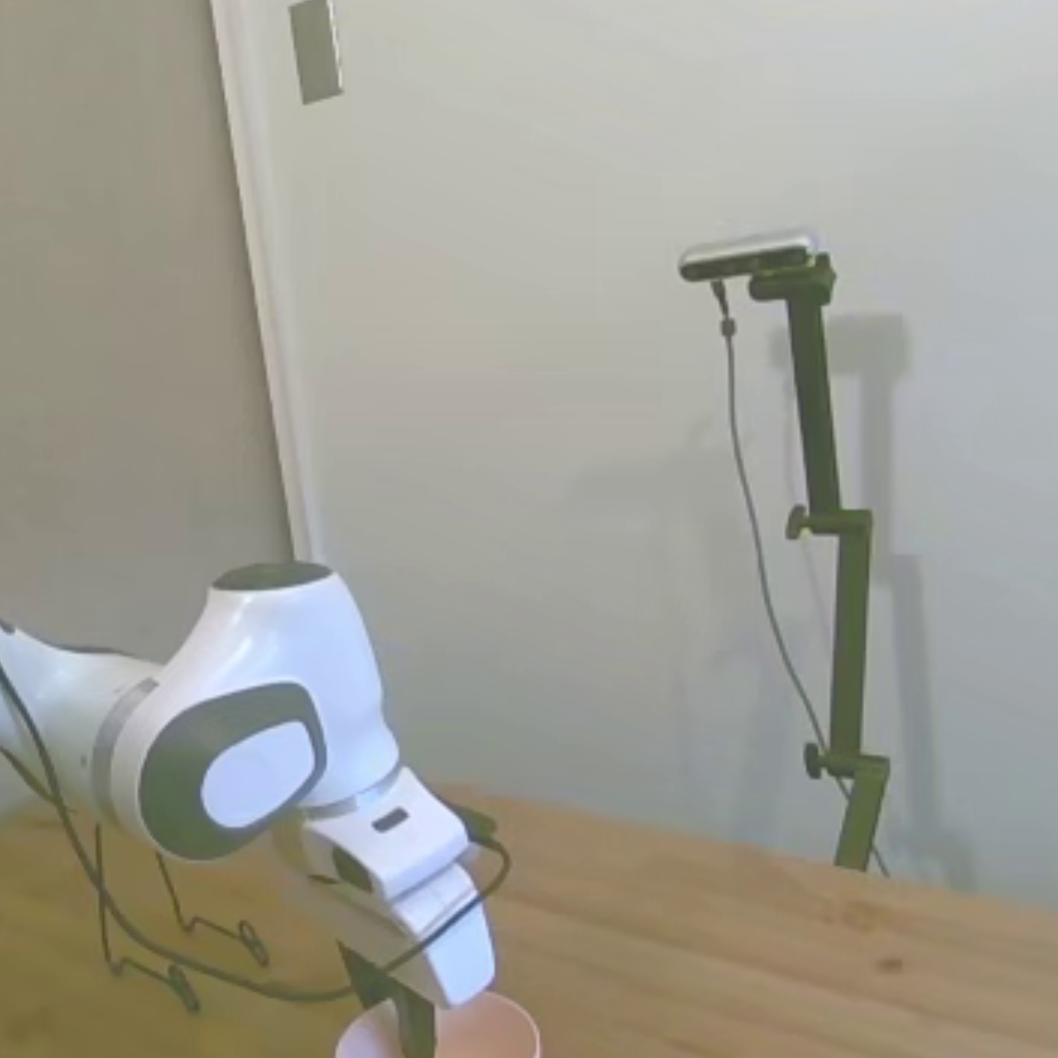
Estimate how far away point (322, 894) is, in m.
0.742
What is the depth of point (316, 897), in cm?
75.2
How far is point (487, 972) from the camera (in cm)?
66.0
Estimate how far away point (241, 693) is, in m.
0.602
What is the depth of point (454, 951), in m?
0.646
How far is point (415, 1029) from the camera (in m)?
0.733
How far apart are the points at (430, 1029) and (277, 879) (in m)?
0.141
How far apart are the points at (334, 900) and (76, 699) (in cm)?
20.9
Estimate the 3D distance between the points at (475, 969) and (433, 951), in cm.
3.2
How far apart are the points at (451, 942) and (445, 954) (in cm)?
0.7
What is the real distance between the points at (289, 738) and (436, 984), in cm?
17.0
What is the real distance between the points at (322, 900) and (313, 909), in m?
0.022
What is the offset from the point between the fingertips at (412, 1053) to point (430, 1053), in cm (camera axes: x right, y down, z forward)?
1.1, -0.8, -2.2
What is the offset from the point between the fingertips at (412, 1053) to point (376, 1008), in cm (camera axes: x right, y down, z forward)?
-2.4, -3.1, -0.6
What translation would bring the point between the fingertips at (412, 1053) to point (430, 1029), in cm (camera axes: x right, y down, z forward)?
1.0, -2.7, -3.0
